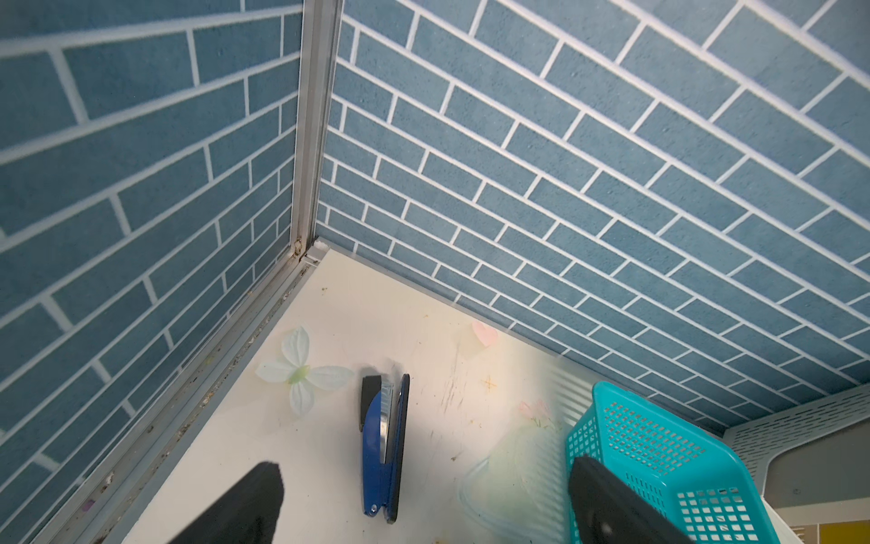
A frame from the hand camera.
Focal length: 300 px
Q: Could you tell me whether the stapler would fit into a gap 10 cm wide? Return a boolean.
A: True
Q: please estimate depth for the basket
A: 47.5 cm
